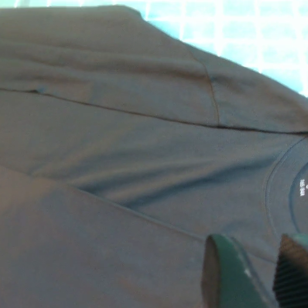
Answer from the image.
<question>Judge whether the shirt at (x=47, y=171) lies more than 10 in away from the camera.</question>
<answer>yes</answer>
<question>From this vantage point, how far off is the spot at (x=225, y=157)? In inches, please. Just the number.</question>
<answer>16.9</answer>
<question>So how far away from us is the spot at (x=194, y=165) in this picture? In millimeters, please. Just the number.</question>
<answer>427</answer>
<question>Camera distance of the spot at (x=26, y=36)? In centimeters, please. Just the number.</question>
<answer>54.8</answer>
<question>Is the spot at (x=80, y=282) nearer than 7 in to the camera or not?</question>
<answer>no</answer>
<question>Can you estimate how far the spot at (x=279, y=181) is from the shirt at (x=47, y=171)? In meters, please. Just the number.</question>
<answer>0.250</answer>
